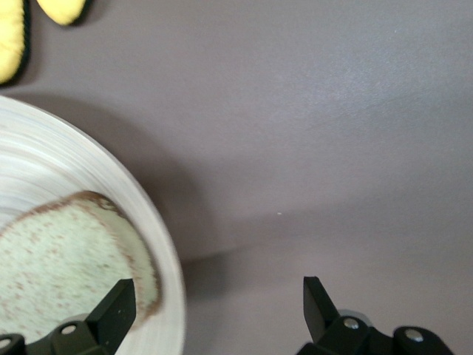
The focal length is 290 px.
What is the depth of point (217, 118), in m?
0.216
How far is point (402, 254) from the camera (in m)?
0.228
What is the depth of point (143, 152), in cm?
22.1
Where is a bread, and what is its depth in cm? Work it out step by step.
Pixel: (66, 251)
Opposite edges: (61, 199), (80, 313)
Size in pixels = √((80 − 61)² + (313 − 199)²) = 116 px
True size ≈ 8.0 cm
Depth = focal length × true size ÷ size in pixels = 290 × 8.0 ÷ 116 = 20.0 cm
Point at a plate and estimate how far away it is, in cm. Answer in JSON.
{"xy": [52, 160], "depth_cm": 19.1}
